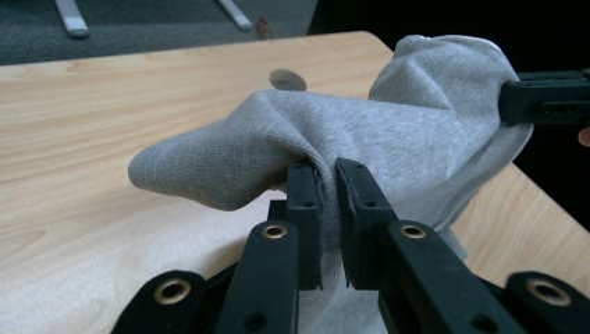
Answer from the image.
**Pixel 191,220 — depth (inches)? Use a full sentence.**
In camera coordinates, pixel 191,220 has a depth of 9.5 in.

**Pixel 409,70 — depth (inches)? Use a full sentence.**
In camera coordinates, pixel 409,70 has a depth of 7.0 in.

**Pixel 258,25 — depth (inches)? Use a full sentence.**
In camera coordinates, pixel 258,25 has a depth of 64.3 in.

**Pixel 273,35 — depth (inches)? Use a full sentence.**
In camera coordinates, pixel 273,35 has a depth of 64.4 in.

